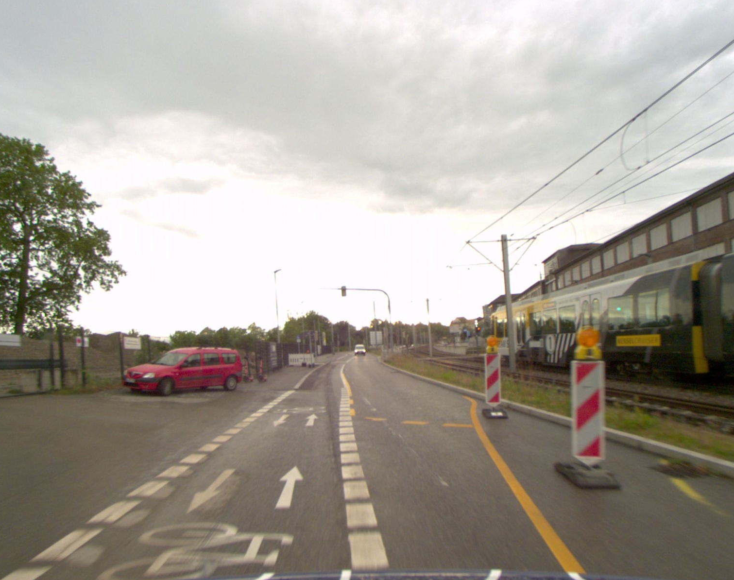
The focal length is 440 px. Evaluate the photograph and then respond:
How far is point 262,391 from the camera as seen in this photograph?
1655cm

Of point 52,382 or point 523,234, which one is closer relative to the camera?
point 52,382

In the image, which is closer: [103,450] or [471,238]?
[103,450]

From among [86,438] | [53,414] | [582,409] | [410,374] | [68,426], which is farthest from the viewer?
[410,374]

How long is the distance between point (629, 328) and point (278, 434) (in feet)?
41.0

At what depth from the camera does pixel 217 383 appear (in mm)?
15700

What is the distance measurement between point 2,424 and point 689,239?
59.7 metres

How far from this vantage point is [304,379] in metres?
22.0

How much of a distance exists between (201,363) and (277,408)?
6616 mm

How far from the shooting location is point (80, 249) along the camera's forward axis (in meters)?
38.2

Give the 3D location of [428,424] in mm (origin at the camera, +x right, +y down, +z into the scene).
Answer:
(1171, 2629, 8383)

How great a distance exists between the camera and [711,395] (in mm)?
11001

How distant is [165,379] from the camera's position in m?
13.8

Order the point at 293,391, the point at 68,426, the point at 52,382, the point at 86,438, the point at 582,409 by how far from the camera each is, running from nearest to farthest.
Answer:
the point at 582,409 < the point at 86,438 < the point at 68,426 < the point at 52,382 < the point at 293,391

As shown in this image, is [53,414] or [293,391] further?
[293,391]

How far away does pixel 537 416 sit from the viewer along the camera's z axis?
28.1 ft

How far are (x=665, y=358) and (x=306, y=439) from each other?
1143cm

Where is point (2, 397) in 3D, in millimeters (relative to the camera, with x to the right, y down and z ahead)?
(-10428, 3055, 11851)

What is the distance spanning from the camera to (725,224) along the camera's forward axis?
45.3 metres

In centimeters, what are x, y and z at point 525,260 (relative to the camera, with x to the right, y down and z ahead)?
(861, -148, 2515)

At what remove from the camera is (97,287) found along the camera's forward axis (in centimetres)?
4008

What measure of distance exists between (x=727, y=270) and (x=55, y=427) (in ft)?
51.5

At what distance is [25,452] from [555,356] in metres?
19.8
